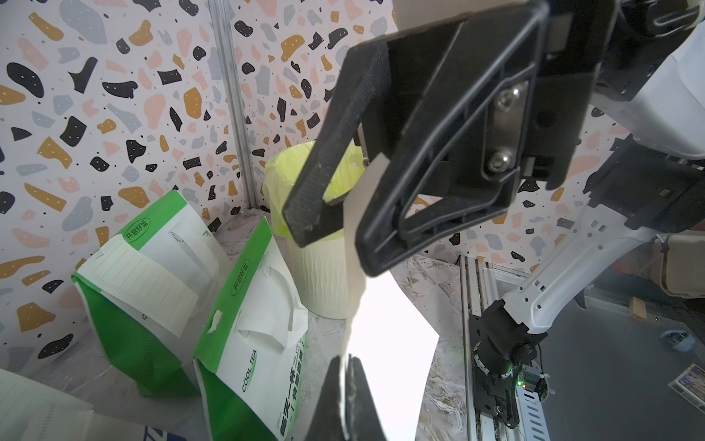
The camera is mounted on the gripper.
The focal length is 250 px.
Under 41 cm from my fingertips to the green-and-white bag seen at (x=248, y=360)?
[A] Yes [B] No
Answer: A
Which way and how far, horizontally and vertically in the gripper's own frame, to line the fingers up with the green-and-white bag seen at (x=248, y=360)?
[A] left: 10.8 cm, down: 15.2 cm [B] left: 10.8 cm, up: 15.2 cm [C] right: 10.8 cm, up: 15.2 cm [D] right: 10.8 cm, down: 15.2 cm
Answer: A
